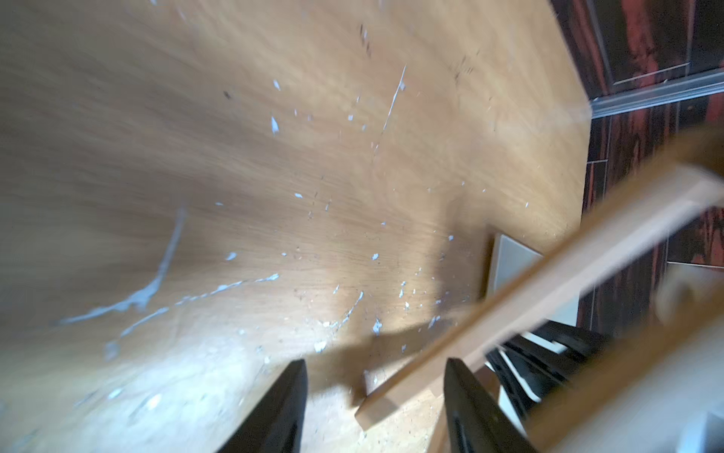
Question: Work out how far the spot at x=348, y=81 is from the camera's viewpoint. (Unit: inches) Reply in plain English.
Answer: The camera's distance to the spot at x=348, y=81 comes out to 6.9 inches.

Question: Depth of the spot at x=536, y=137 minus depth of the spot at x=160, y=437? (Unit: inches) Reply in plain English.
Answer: The camera's distance to the spot at x=536, y=137 is greater than its distance to the spot at x=160, y=437 by 11.9 inches.

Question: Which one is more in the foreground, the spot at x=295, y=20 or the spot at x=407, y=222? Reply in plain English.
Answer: Of the spot at x=295, y=20 and the spot at x=407, y=222, the shallower in depth is the spot at x=295, y=20.

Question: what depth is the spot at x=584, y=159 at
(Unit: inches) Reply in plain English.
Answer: The distance between the lens and the spot at x=584, y=159 is 25.2 inches.

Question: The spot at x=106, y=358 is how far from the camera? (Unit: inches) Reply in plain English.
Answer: The camera is separated from the spot at x=106, y=358 by 4.1 inches.

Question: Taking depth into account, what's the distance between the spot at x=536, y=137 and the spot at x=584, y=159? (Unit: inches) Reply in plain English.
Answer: The spot at x=536, y=137 and the spot at x=584, y=159 are 13.7 inches apart.

